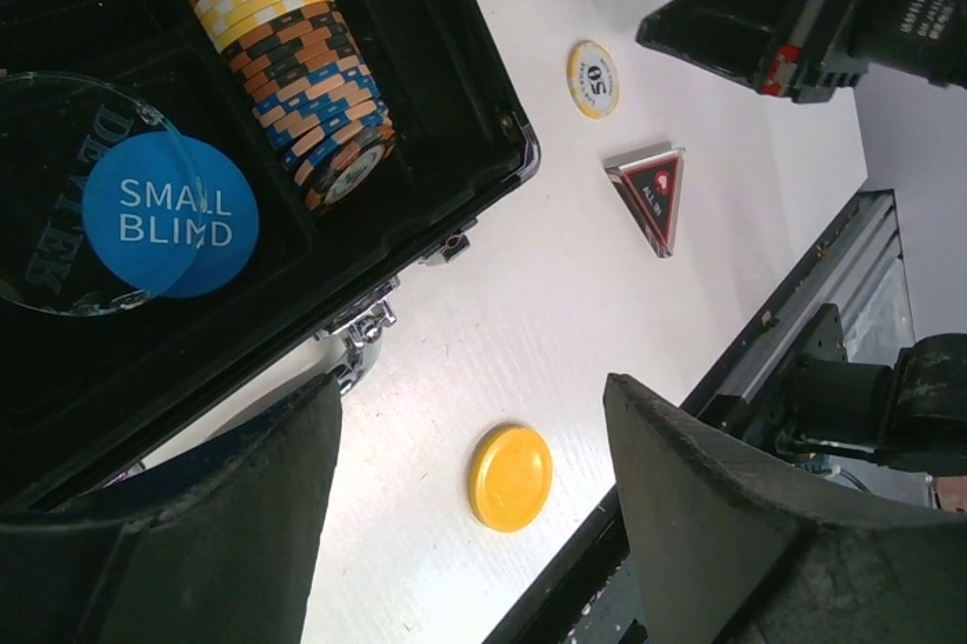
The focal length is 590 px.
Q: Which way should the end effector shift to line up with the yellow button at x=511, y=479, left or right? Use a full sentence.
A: In this image, the yellow button at x=511, y=479 sits on the gripper's right.
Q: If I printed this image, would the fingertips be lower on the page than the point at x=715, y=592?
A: No.
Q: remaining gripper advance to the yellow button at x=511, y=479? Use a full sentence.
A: Measured along the approach axis, the fingertips are short of the yellow button at x=511, y=479 by 1.5in.
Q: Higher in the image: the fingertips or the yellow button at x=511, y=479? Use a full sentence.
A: In the image, the fingertips appear higher than the yellow button at x=511, y=479.
